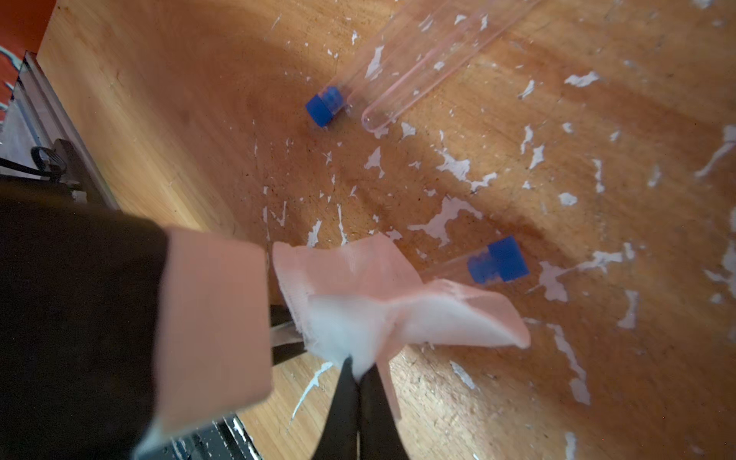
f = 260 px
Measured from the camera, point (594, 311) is 10.8 cm away.
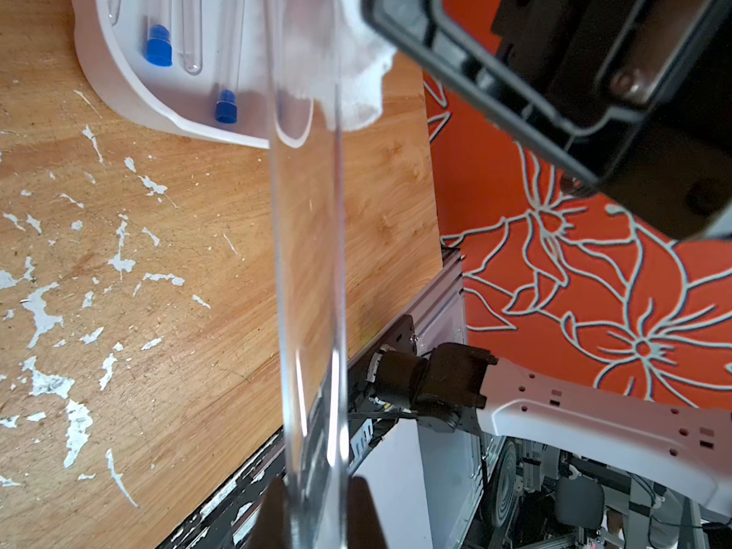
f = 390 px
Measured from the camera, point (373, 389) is 50.3 cm away.
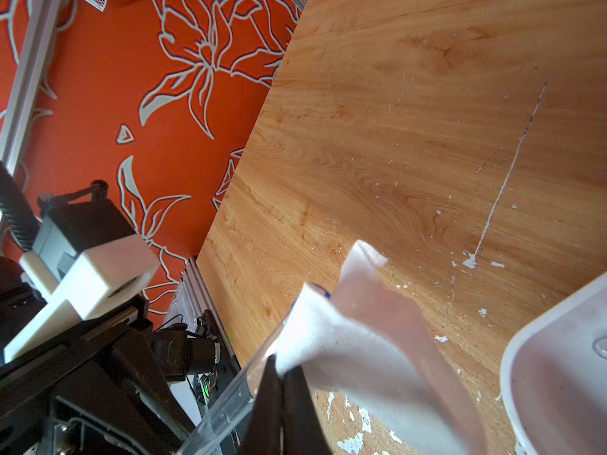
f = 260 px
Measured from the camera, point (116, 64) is 49.7 cm away.
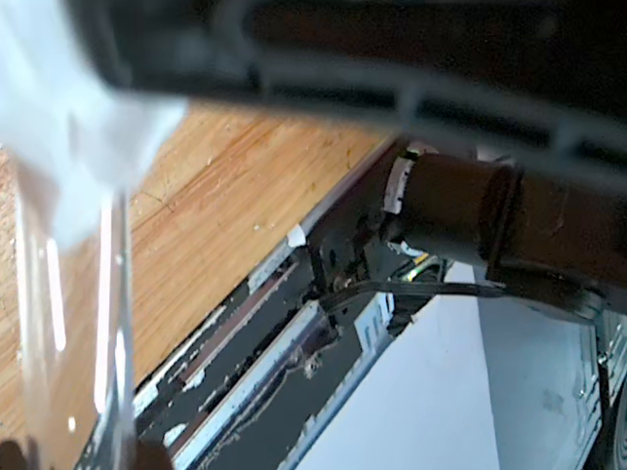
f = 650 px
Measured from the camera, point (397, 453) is 56.8 cm away.
